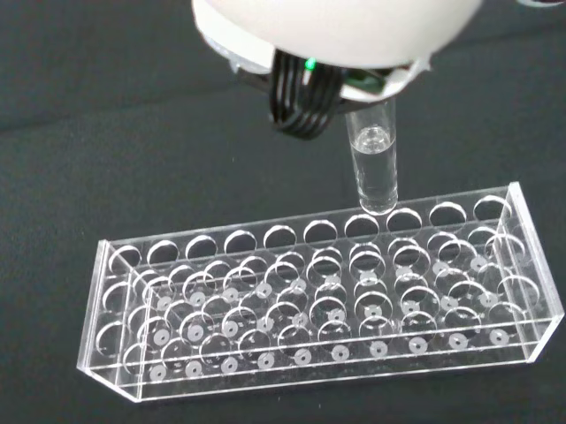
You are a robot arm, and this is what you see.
distance camera pixel x=502, y=95
[centimetres]
Answer: 43.1 centimetres
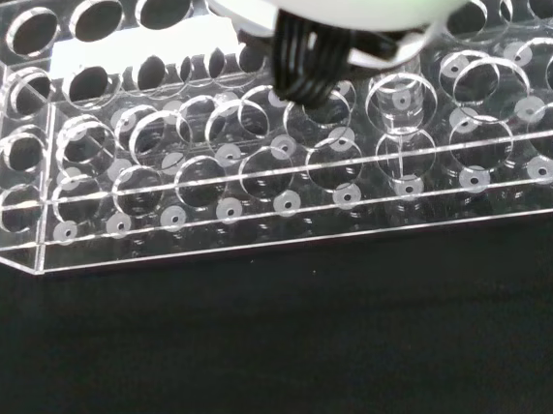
distance camera the rack seen at x=266, y=192
[centimetres]
Answer: 24.0 centimetres
